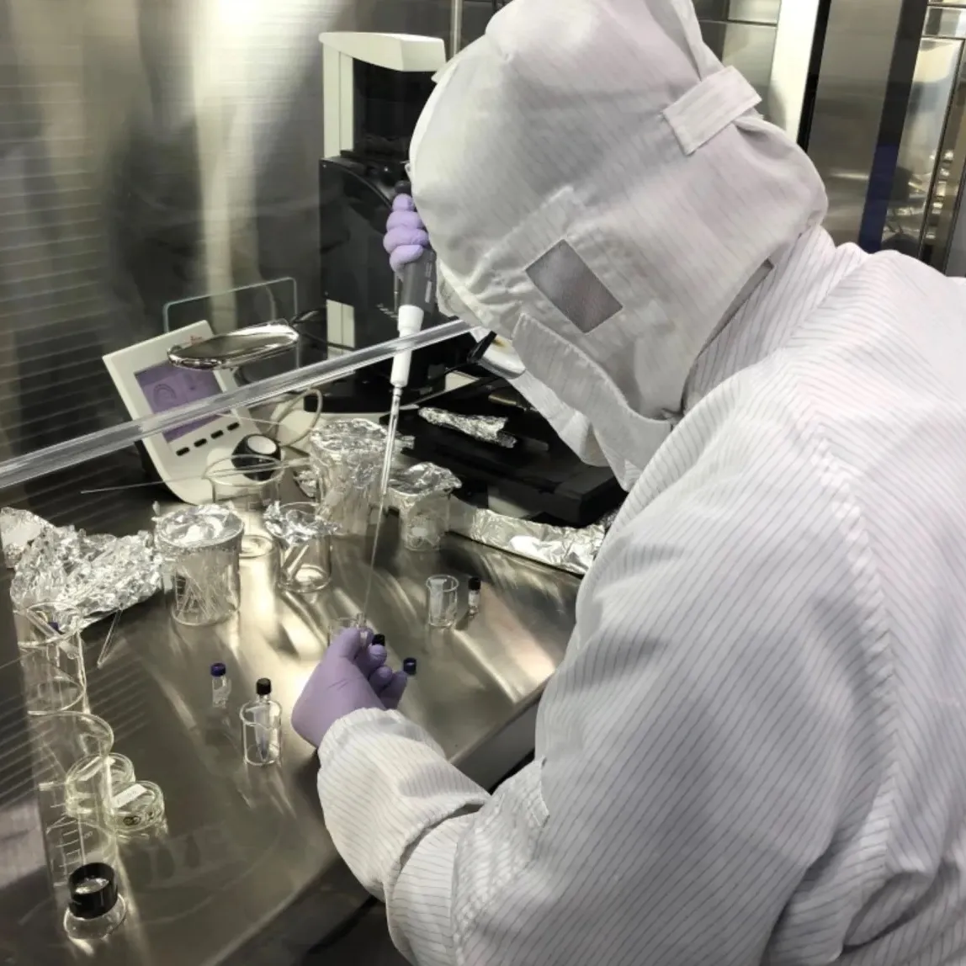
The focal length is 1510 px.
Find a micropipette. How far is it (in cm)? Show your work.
Location: (400, 363)
Endpoints: (363, 618), (409, 185)
Span in the image = sqrt((409 - 363)^2 + (618 - 185)^2) = 435 px
True span ≈ 37.1 cm
Depth = focal length * true span / span in the image = 1510 * 37.1 / 435 = 128.8 cm
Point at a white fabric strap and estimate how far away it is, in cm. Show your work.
Location: (710, 108)
Endpoints: (674, 135), (745, 80)
Span in the image = sqrt((745 - 674)^2 + (135 - 80)^2) = 90 px
True span ≈ 5.3 cm
Depth = focal length * true span / span in the image = 1510 * 5.3 / 90 = 88.9 cm
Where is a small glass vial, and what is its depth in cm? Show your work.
Location: (262, 726)
Endpoints: (262, 677), (262, 764)
Span in the image = 764 - 677 = 87 px
True span ≈ 6.3 cm
Depth = focal length * true span / span in the image = 1510 * 6.3 / 87 = 109.3 cm
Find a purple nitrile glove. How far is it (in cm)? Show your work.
Location: (346, 685)
Endpoints: (294, 729), (384, 650)
Span in the image = sqrt((384 - 294)^2 + (729 - 650)^2) = 120 px
True span ≈ 8.6 cm
Depth = focal length * true span / span in the image = 1510 * 8.6 / 120 = 108.2 cm
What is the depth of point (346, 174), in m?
1.429
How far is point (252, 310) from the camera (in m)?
1.426
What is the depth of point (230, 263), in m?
1.426
